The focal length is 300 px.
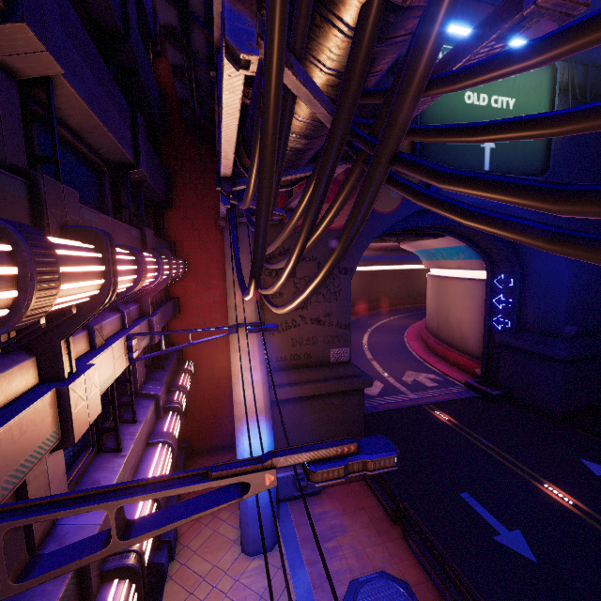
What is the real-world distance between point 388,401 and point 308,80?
20513 millimetres

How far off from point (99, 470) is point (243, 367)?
16.5ft

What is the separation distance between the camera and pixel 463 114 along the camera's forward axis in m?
13.3

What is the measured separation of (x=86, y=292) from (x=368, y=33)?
12.2ft

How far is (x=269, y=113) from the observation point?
1.95 m

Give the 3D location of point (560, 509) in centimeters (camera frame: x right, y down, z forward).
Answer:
(969, 780, 1122)

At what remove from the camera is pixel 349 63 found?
2.35m

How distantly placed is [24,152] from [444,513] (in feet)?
49.6

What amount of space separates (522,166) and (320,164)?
53.5 ft

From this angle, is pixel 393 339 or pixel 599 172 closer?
pixel 599 172

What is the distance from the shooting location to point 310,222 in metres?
3.74

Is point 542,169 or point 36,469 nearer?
point 36,469

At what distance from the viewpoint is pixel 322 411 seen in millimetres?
13414

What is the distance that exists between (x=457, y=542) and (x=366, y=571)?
3436 mm

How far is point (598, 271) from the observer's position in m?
17.5

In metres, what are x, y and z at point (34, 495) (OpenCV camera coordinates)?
(-3.32, 2.43, 3.75)

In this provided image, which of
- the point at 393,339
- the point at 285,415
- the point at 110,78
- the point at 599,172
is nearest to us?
the point at 110,78

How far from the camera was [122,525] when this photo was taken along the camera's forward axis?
1.96m

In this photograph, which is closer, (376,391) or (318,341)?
(318,341)

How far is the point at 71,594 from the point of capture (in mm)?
3699

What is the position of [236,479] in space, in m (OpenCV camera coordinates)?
(-0.43, 1.21, 2.03)

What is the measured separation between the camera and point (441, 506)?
37.6 ft

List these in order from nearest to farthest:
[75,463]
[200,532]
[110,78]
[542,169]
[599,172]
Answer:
[75,463] < [110,78] < [200,532] < [542,169] < [599,172]
